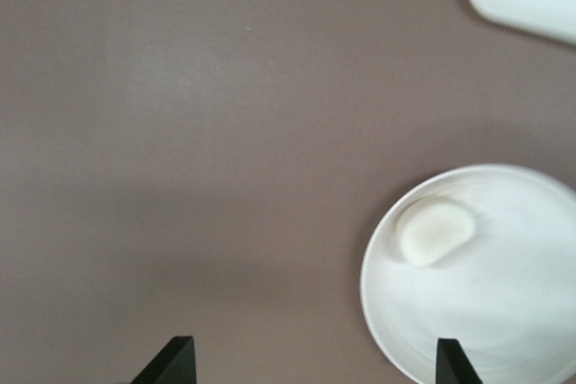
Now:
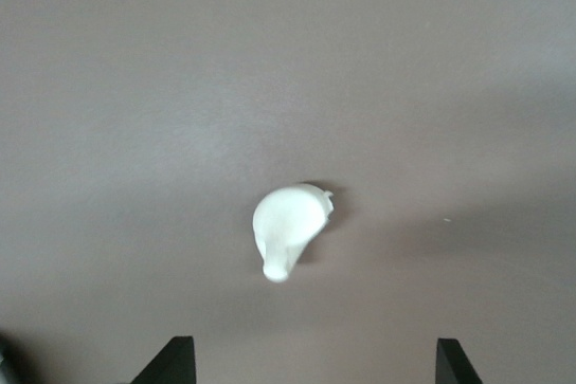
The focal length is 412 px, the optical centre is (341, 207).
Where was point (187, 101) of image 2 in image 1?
out of view
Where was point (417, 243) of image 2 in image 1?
[221, 40]
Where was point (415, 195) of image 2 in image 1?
[231, 1]
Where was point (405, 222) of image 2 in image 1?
[217, 20]
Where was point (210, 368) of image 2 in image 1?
[33, 93]
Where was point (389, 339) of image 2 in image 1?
[177, 111]
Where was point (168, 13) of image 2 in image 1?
out of view
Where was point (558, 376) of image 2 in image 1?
[289, 183]
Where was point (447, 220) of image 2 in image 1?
[247, 28]
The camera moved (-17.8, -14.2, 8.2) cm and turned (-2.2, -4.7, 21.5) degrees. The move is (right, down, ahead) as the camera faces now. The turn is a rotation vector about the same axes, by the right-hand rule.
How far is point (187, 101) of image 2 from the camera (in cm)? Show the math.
Match in image 1: out of view, so can't triangulate
Depth by eye: about 27.9 cm
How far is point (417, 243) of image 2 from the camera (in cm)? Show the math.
Match in image 1: (221, 40)
Lens distortion: small
Corrected for the turn = (221, 40) rotated by (2.2, 4.7, -21.5) degrees = (200, 75)
Disparity in x = 200 - 417 = -217 px
Pixels from centre = 200 - 341 = -141 px
Depth = (focal length * move right - pixels from centre * move ahead) / disparity = (412 * (-17.8) - (-141) * 8.2) / (-217) = (-7333.6 - (-1156.2)) / (-217) = -6177.4 / (-217) = 28.5 cm
